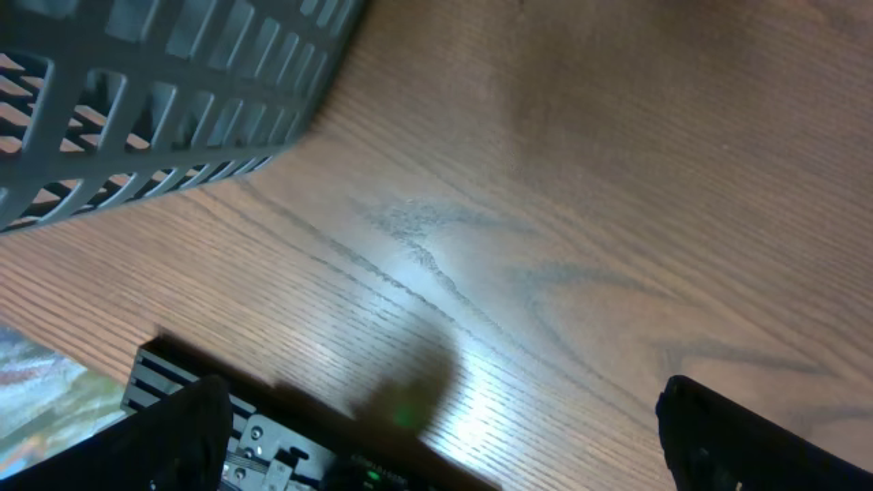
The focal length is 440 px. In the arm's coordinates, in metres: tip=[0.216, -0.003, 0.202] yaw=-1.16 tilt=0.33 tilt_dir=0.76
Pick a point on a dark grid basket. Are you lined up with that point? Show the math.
Dark grid basket: pixel (161, 90)
Spot straight below the gripper: (474, 248)
Error right in the picture ≈ -0.103 m
Error up in the picture ≈ 0.079 m
Picture right, in the arm's axes = (cos(yaw), sin(yaw)) = (cos(-1.16), sin(-1.16)) = (0.399, -0.917)
Picture up, in the arm's axes = (-sin(yaw), cos(yaw)) = (0.917, 0.399)
Move = error right * picture right + error up * picture up = -0.103 * (0.399, -0.917) + 0.079 * (0.917, 0.399) = (0.031, 0.126) m
Target = tip + move = (0.216, -0.003) + (0.031, 0.126) = (0.247, 0.123) m
Distance to move = sqrt(0.031^2 + 0.126^2) = 0.130 m
Lined up (within 0.02 m)? 0.130 >= 0.02, so no
